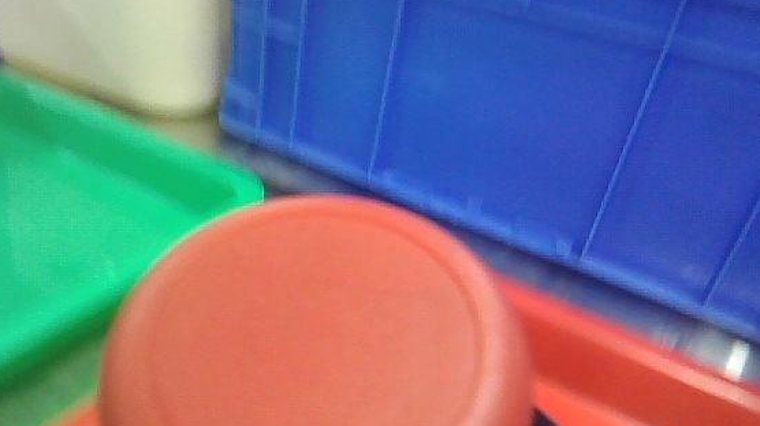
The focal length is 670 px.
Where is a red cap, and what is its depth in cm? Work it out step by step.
Position in the image: (317, 391)
Edges: (102, 404), (529, 382)
Span in pixels = √((529 - 102)² + (404 - 382)²) = 428 px
Actual span ≈ 4.7 cm
Distance from the camera = focal length × actual span / span in pixels = 670 × 4.7 / 428 = 7.4 cm
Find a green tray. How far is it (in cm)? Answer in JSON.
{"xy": [37, 202], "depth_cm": 37.3}
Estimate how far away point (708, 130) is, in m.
0.308
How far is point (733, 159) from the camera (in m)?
0.307
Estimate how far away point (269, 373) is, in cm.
7.2
